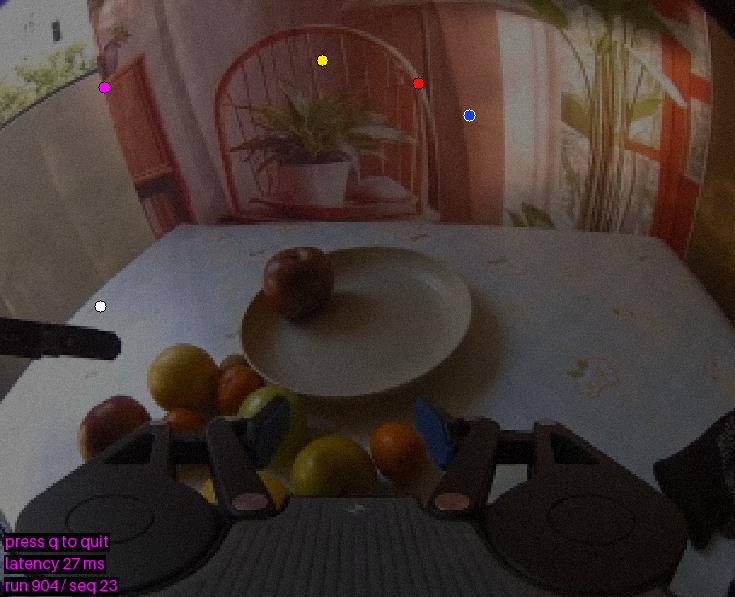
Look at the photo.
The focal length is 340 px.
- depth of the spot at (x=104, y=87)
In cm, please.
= 52.4
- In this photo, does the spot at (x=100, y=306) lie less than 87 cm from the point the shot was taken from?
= Yep.
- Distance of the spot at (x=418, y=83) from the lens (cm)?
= 41.8
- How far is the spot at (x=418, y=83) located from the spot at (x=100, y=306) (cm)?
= 59.6
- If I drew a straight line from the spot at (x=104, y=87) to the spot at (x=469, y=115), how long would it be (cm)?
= 82.3
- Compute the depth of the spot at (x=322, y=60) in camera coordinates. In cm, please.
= 42.6
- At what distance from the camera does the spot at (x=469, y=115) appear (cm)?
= 43.2
